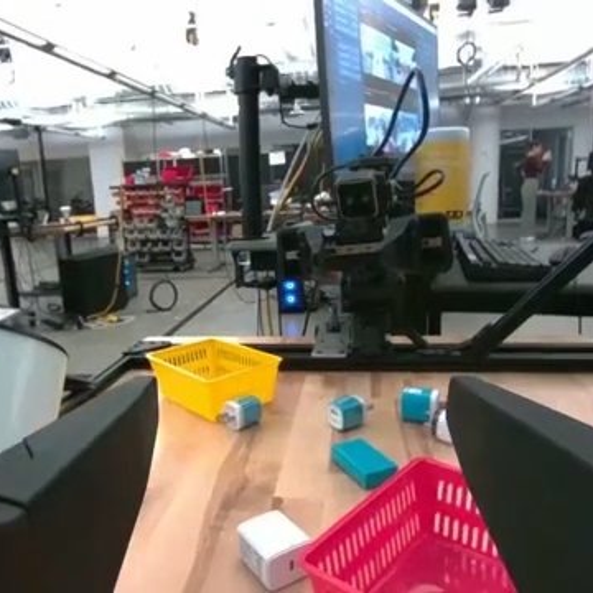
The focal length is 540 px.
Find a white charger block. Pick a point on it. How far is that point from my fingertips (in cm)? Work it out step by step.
Where the fingertips would meet: pixel (306, 394), depth ≈ 11.0 cm
White charger block: pixel (272, 541), depth ≈ 36.4 cm
Forward = object depth − fingertip depth = 36.4 − 11.0 = 25.4 cm
Right of the fingertips ≈ 0.1 cm
Down from the fingertips ≈ 14.5 cm
Total distance = √(forward² + right² + down²) = √(25.4² + 0.1² + 14.5²) = 29.2 cm
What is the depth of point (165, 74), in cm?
466.3
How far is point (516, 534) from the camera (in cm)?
8.3
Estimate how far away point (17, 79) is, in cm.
471.6
